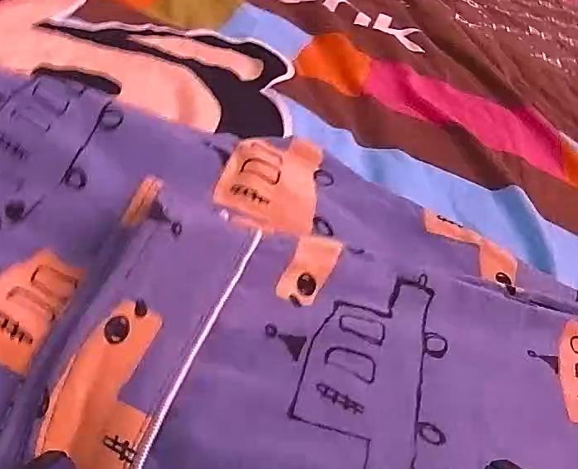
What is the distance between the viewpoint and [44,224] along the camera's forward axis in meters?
0.207

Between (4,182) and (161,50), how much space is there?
185 millimetres

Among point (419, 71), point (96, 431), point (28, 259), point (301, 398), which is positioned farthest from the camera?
point (419, 71)

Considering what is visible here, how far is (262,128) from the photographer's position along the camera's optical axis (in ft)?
1.041

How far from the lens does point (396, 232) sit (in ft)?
0.856

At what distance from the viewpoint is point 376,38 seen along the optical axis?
0.508 m

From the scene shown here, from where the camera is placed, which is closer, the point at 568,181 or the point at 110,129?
the point at 110,129

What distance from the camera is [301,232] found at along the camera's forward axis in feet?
0.802

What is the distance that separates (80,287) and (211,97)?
17.1cm

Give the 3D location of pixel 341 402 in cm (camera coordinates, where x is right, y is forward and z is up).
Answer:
(1.5, 17.2, -4.7)

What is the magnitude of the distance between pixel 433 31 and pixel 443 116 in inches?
8.00

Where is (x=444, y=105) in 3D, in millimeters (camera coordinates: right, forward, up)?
(110, 427, 94)

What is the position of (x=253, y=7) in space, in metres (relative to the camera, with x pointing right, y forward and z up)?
(-0.028, 0.483, 0.185)

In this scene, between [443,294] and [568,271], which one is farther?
[568,271]

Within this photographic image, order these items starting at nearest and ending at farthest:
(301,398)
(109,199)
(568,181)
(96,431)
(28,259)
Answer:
(96,431), (301,398), (28,259), (109,199), (568,181)

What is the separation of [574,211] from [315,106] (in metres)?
0.165

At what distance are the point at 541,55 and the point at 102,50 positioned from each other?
0.489 metres

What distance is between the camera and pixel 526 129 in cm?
42.7

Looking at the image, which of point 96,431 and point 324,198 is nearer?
point 96,431

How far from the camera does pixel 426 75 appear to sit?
468 mm

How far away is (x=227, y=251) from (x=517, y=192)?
18.7cm

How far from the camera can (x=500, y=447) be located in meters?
0.175

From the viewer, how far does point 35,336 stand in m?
0.169
